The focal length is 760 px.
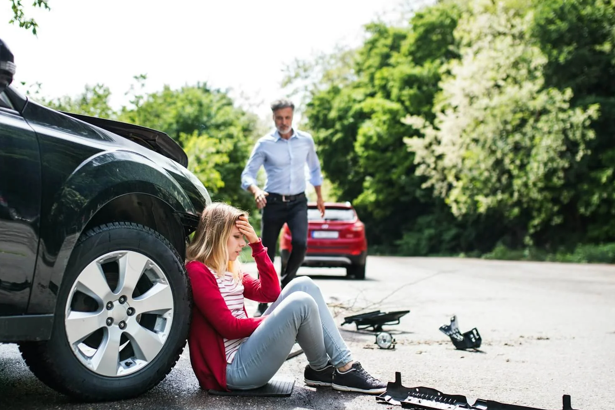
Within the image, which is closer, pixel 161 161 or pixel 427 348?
pixel 161 161

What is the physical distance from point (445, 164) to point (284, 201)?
27.0 m

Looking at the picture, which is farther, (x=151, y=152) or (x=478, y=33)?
(x=478, y=33)

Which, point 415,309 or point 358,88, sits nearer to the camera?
point 415,309

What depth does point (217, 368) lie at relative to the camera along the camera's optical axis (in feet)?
13.8

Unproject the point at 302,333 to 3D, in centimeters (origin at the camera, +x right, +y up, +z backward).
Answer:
(-3, -72, -427)

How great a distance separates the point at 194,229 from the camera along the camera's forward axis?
4.62m

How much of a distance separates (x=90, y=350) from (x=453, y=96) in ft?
105

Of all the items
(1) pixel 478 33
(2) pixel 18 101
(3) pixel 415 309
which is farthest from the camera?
(1) pixel 478 33

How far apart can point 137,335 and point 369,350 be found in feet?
8.92

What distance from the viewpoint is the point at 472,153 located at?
31719mm

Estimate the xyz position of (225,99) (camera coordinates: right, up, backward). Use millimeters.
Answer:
(-5833, 7487, -53898)

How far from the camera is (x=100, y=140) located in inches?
155

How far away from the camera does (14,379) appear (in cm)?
438

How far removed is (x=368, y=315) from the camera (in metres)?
7.05

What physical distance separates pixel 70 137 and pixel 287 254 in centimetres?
1136

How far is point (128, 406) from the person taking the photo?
3788mm

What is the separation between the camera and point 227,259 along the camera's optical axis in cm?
436

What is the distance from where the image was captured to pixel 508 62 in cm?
3030

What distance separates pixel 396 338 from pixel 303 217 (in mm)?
1710

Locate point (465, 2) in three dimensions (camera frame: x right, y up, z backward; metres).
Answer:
(8.33, 10.67, -40.51)

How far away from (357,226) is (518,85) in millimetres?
16215

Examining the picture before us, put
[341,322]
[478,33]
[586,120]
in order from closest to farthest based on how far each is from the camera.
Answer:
[341,322], [586,120], [478,33]
